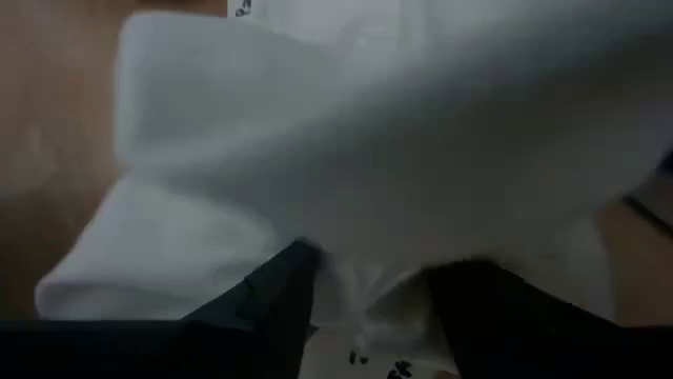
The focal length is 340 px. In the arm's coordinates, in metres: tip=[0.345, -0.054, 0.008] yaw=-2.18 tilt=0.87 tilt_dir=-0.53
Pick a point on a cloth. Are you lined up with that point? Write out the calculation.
Cloth: at (367, 290)
Spot straight below the gripper: (370, 249)
Offset right in the image ≈ -0.002 m
Offset up in the image ≈ -0.015 m
Image right, in the arm's axes = (cos(yaw), sin(yaw)) = (cos(-2.18), sin(-2.18)) = (-0.572, -0.820)
Image up, in the arm's axes = (-sin(yaw), cos(yaw)) = (0.820, -0.572)
Move = offset right * image right + offset up * image up = -0.002 * (-0.572, -0.820) + (-0.015) * (0.820, -0.572) = (-0.011, 0.010) m
New position = tip + move = (0.345, -0.054) + (-0.011, 0.010) = (0.334, -0.044) m
Distance to move = sqrt((-0.011)^2 + 0.010^2) = 0.015 m
Lined up (within 0.02 m)? 0.015 < 0.02, so yes
